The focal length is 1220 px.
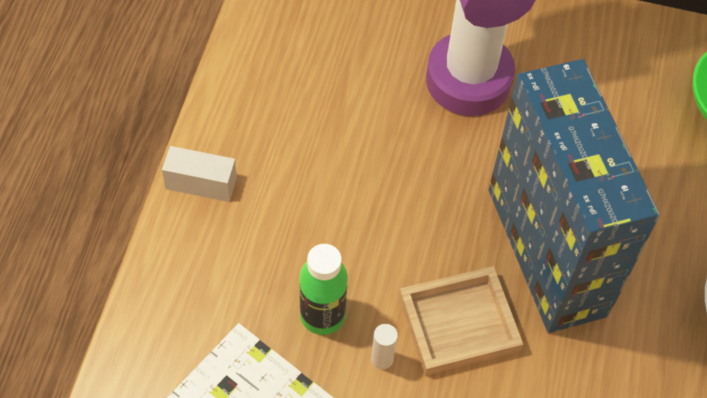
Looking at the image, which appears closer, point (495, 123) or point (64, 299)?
point (495, 123)

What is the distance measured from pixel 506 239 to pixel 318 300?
0.233m

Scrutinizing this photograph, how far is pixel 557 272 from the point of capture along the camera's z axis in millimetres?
1120

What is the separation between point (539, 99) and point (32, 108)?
129.6 centimetres

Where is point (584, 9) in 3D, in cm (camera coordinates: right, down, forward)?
(26.6, -21.8, 140.2)

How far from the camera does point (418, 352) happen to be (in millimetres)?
1171

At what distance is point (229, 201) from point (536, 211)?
321 mm

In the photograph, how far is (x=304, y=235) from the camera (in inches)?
48.72

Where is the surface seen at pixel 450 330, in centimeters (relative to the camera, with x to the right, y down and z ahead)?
(9.5, 12.8, 118.7)

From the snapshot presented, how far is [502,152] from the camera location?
1.193m

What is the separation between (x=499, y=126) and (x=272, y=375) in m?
0.386

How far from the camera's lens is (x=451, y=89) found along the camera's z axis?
1294 mm

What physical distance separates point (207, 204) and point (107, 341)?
0.580 ft

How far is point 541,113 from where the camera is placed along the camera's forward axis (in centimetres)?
107.5

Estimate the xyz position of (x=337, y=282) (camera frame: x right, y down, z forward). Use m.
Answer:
(-0.015, 0.076, 1.107)

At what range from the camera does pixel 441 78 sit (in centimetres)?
130.1

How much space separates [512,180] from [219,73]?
35.8cm

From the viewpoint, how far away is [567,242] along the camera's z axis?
1075mm

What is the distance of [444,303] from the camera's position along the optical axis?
120.1cm
